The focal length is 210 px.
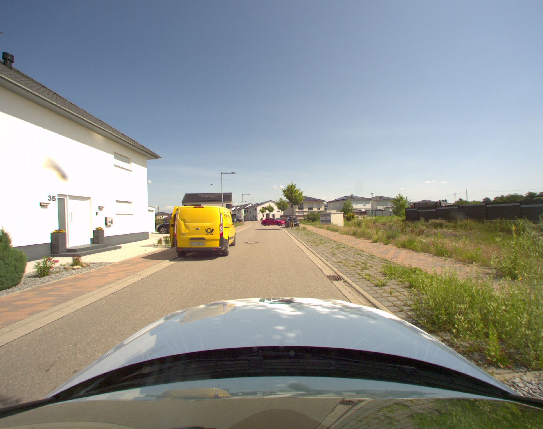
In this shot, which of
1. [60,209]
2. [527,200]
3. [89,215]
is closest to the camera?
[60,209]

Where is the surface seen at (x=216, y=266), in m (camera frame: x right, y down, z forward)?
(-1.78, 1.64, 6.83)

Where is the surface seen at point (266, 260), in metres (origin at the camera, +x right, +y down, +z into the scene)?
(-0.16, 1.63, 7.57)

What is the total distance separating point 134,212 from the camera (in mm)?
13419

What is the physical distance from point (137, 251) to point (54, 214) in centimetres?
321

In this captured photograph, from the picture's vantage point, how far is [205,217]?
7.83 metres

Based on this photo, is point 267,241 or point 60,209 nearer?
point 60,209

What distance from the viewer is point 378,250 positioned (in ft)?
27.8

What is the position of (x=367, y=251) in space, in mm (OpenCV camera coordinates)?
(3792, 1446, 8386)

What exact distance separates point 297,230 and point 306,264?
48.1ft

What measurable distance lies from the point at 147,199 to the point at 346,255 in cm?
1364

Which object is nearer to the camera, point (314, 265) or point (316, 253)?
point (314, 265)

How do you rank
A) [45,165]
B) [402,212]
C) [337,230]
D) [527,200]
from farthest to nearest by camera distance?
1. [402,212]
2. [527,200]
3. [337,230]
4. [45,165]

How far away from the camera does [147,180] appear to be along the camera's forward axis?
14.6 meters

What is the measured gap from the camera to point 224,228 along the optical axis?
26.6 ft

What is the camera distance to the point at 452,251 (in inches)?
250

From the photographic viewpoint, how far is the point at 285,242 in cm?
1265

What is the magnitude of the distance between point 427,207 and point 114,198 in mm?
33852

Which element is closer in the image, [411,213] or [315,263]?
[315,263]

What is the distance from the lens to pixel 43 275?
5.87 metres

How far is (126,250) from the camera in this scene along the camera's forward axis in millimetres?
9860

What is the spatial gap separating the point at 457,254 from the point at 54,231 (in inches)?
554

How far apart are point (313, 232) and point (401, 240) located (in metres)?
9.91
